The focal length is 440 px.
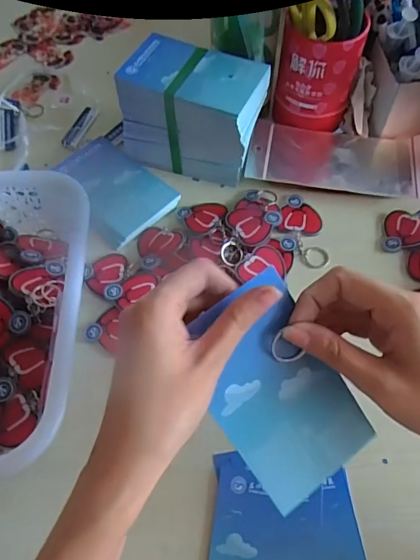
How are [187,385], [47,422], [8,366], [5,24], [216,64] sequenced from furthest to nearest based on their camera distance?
[5,24] > [216,64] > [8,366] > [47,422] > [187,385]

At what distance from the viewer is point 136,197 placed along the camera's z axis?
1.601 feet

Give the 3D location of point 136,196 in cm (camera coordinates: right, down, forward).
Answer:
(-8.1, -9.1, 48.8)

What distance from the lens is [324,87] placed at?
0.492 metres

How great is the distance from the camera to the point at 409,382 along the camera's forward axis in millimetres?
234

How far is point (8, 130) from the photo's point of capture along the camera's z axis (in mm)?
558

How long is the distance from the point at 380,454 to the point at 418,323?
180 mm

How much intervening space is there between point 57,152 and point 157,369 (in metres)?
0.412

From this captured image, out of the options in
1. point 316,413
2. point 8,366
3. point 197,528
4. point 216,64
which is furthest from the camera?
point 216,64

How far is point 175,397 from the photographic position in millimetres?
221

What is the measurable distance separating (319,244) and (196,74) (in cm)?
21.3

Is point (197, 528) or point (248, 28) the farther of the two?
point (248, 28)

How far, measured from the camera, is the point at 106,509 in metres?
0.209

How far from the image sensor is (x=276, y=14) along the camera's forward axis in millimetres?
477

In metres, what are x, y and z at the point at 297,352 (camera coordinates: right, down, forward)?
(0.053, 0.044, 0.269)

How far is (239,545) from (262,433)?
0.391ft

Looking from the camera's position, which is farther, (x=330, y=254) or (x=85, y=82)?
(x=85, y=82)

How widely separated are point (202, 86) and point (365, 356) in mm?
312

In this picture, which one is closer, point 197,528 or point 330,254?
point 197,528

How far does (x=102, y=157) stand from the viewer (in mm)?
519

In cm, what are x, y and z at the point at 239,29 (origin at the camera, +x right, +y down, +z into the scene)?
(3.1, -26.1, 46.4)

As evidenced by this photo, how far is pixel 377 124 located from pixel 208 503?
0.448m

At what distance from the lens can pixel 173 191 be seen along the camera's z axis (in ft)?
1.611
